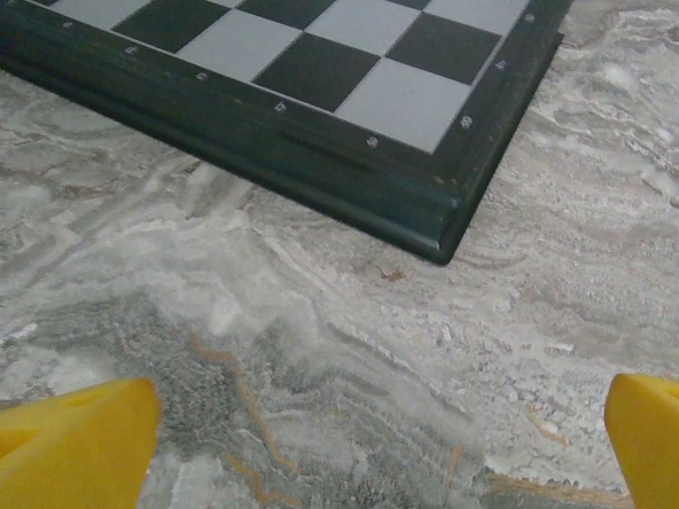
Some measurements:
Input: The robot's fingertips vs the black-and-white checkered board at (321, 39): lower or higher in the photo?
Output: lower
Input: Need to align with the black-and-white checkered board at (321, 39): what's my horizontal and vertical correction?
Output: 1.0 inches to the left, then 2.5 inches up
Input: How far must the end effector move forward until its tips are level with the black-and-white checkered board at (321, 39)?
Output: 5.8 inches
